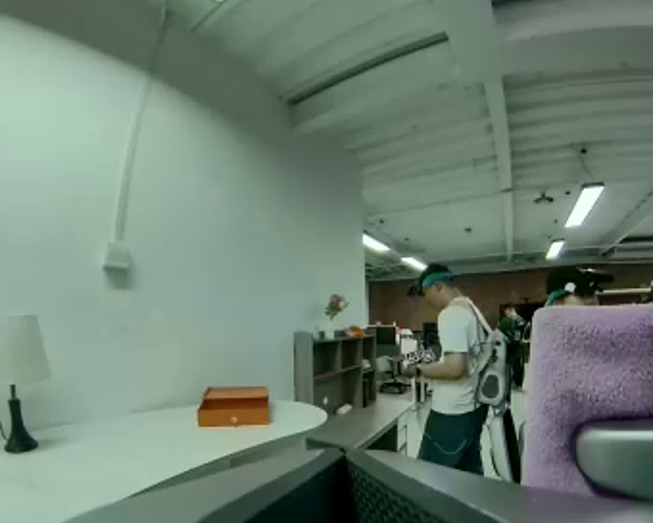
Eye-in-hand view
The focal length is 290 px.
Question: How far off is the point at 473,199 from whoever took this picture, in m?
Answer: 3.356 meters

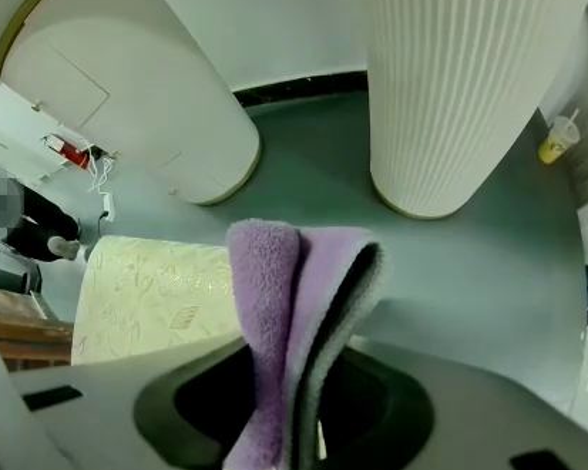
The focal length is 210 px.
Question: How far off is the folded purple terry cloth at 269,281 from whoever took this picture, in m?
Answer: 0.084 meters

